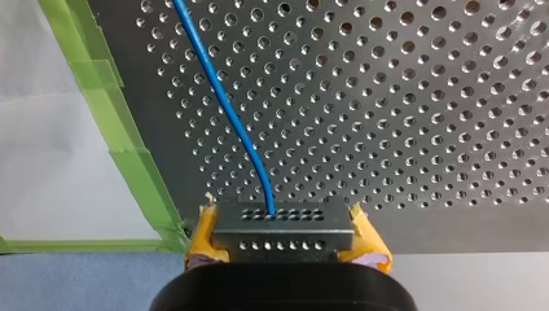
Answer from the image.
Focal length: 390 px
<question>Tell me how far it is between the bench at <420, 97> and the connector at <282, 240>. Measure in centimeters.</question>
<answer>22.3 cm</answer>
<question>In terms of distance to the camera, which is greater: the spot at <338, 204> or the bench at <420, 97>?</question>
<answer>the bench at <420, 97></answer>
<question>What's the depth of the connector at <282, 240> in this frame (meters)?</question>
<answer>0.113 m</answer>
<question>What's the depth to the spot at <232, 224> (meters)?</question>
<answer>0.115 m</answer>
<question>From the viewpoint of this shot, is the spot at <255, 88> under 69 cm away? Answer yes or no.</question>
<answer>yes</answer>
